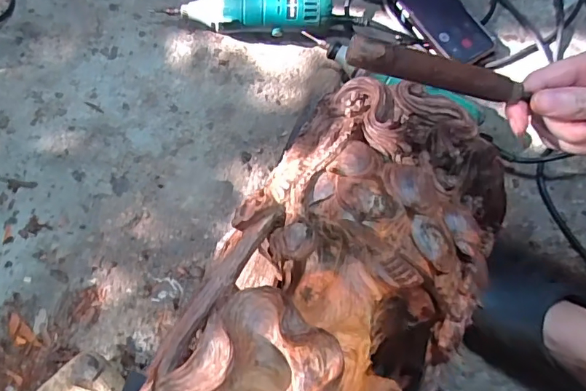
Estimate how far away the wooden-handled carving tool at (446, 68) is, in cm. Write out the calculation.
Edge pixels: (346, 49), (526, 93)
True size parallel to the image plane ≈ 12.2 cm
Apparent size = √((526 - 346)² + (93 - 49)²) = 185 px
Focal length ≈ 470 px
Distance = focal length · true size / apparent size = 470 · 12.2 / 185 = 31.0 cm
